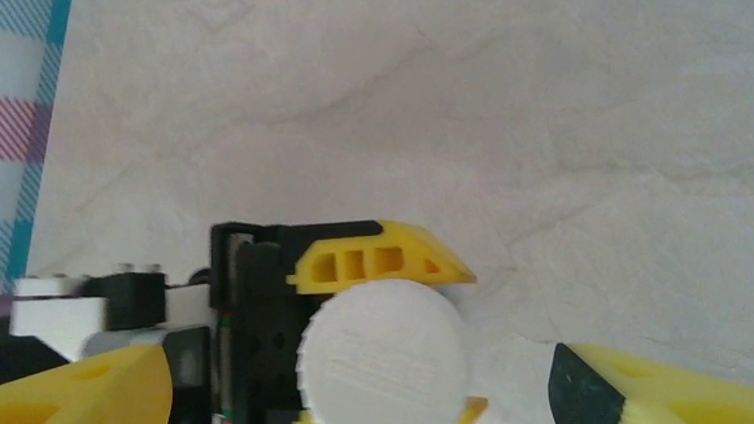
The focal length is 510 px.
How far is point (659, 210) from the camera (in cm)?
32.8
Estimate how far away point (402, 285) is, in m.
0.122
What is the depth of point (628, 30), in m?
0.344
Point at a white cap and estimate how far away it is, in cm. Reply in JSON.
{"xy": [382, 363], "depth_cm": 11.8}
